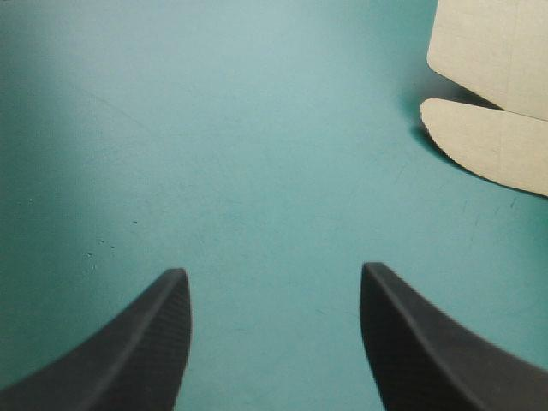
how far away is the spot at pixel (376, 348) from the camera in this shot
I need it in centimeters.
10.5
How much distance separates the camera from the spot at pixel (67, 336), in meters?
0.256
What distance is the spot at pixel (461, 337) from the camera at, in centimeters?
7.9
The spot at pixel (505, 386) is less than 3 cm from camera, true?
no
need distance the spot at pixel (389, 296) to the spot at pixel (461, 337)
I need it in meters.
0.019
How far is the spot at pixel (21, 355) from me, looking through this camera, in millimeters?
248
